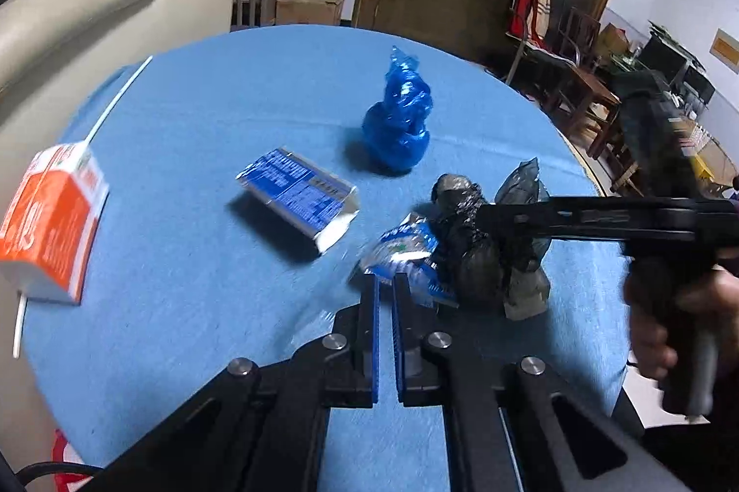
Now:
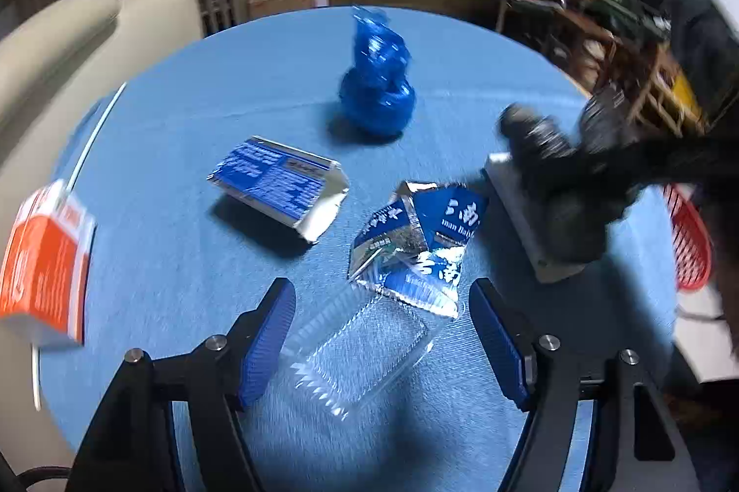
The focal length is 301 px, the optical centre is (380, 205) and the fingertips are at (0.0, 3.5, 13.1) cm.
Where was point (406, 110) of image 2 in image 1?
[419, 150]
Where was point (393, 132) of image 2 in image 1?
[404, 168]
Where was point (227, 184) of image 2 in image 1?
[254, 187]
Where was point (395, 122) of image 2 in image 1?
[408, 160]
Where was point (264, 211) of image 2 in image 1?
[288, 219]
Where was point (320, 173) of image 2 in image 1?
[341, 195]
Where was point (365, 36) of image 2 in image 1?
[398, 79]
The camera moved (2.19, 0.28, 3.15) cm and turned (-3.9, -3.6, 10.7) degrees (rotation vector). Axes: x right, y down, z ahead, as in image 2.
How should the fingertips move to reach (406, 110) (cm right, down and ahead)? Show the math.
Match in image 1: (419, 150)
Lens distortion: small
Without the rotation = (419, 150) rotated by (3.9, 3.6, -10.7) degrees = (426, 120)
Shift in x = 426 − 406 = 20 px
Pixels from centre = 426 − 380 = 46 px
Depth = (focal length × move right − pixels from centre × move ahead) / shift = (301 × 2.19 − 46 × 3.15) / 20 = (659.19 − 144.9) / 20 = 514.29 / 20 = 25.7 cm
Right of the camera ≈ 2.3 cm
Down from the camera ≈ -8.4 cm
From the fingertips = (right, down, depth) − fingertips = (2.3, -8.4, 25.7) − (0.0, 3.5, 13.1) = (2.3, -11.9, 12.6) cm
Is that point where the fingertips would close? no
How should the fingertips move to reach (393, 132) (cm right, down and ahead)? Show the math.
Match in image 1: (404, 168)
Lens distortion: small
Without the rotation = (404, 168) rotated by (3.9, 3.6, -10.7) degrees = (414, 141)
Shift in x = 414 − 393 = 21 px
Pixels from centre = 414 − 380 = 34 px
Depth = (focal length × move right − pixels from centre × move ahead) / shift = (301 × 2.19 − 34 × 3.15) / 21 = (659.19 − 107.1) / 21 = 552.09 / 21 = 26.3 cm
Right of the camera = (x − centre x) × depth / focal length = (393 − 380) × 26.3 / 301 = 1.1 cm
Down from the camera = (y − centre y) × depth / focal length = (132 − 205) × 26.3 / 301 = -6.4 cm
From the fingertips = (right, down, depth) − fingertips = (1.1, -6.4, 26.3) − (0.0, 3.5, 13.1) = (1.1, -9.9, 13.2) cm
Is that point where the fingertips would close? no
